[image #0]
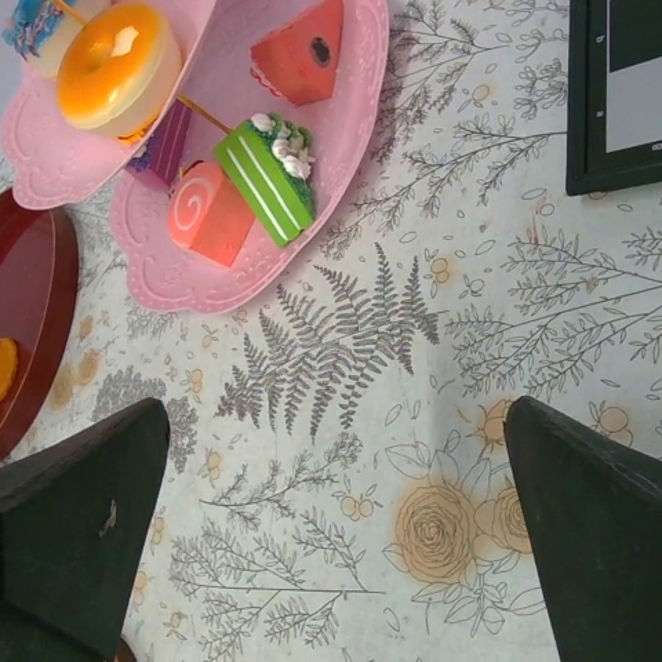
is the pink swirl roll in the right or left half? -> Left
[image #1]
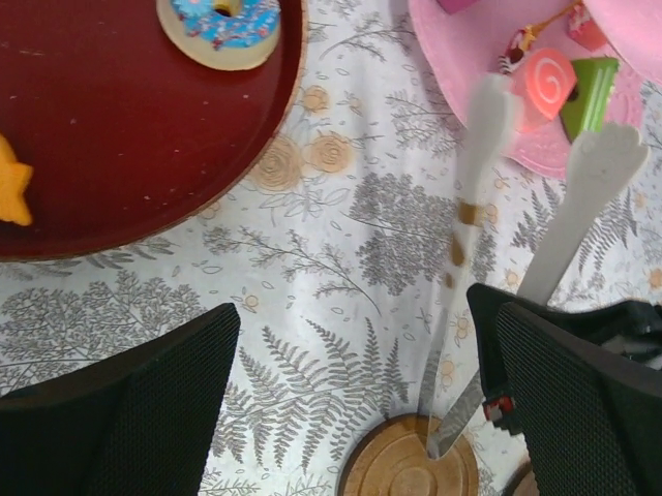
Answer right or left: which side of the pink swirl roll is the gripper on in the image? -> Left
